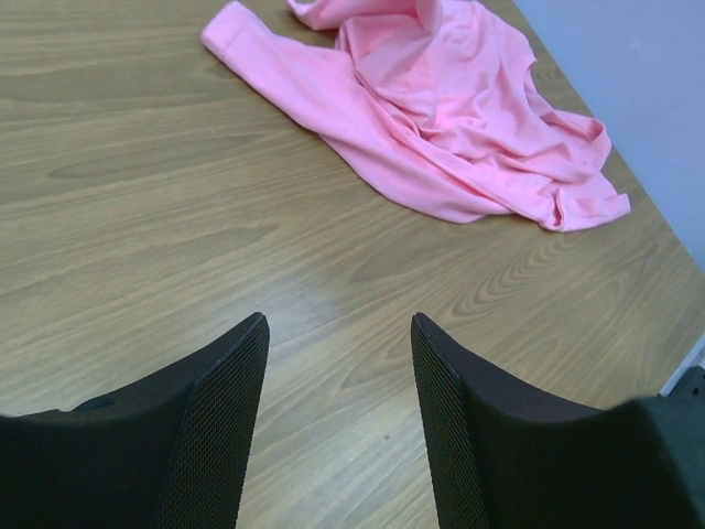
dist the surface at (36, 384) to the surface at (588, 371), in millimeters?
451mm
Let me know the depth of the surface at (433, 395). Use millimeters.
109mm
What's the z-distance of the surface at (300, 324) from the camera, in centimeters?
31.0cm
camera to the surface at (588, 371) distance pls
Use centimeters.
42.6cm
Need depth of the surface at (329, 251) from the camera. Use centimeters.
34.5cm
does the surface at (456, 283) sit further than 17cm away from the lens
Yes
